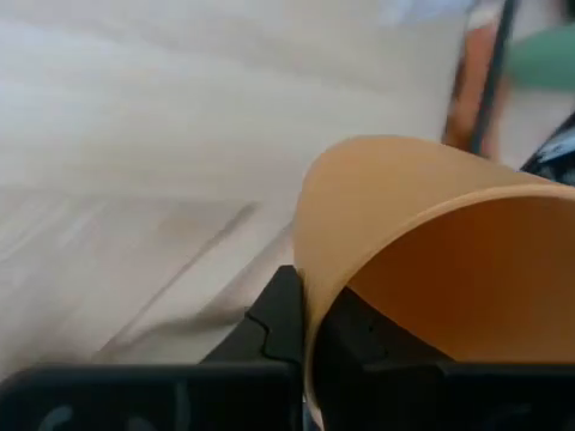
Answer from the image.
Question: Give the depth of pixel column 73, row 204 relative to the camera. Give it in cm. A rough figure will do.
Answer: 32 cm

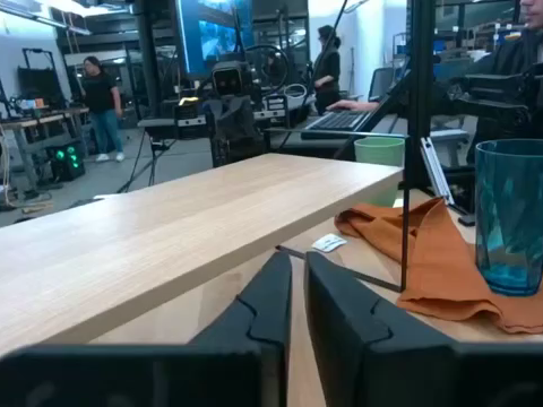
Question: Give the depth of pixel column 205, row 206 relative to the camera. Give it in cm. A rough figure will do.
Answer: 30 cm

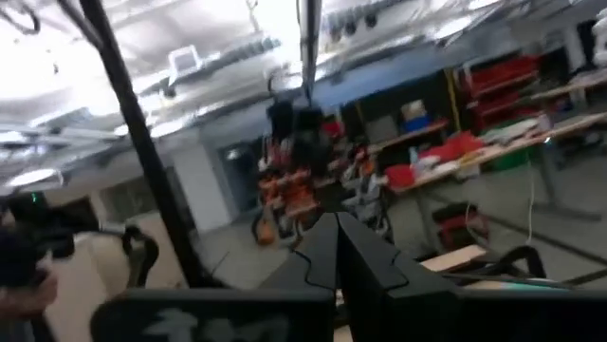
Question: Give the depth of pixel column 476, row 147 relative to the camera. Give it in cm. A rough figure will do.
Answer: 253 cm

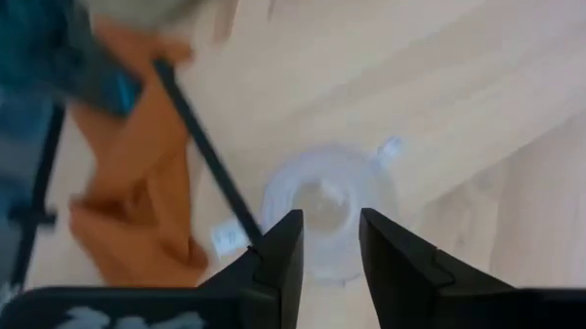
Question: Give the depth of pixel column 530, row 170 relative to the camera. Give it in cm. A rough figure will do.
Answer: 39 cm

